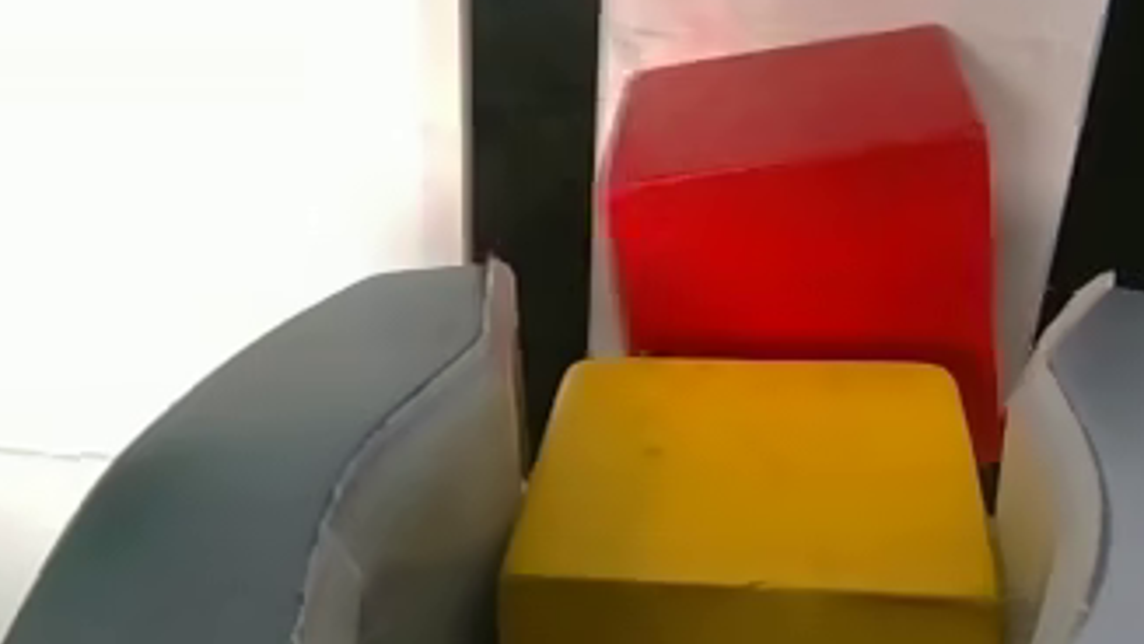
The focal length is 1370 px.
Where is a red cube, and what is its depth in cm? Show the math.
Location: (795, 194)
Edges: (615, 256), (992, 242)
Size in pixels = sqrt((992 - 615)^2 + (256 - 242)^2) = 377 px
Actual size ≈ 3.9 cm
Distance from the camera = focal length * actual size / size in pixels = 1370 * 3.9 / 377 = 14.2 cm
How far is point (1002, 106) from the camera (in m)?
0.173
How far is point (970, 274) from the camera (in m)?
0.142
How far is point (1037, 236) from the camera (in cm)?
18.1
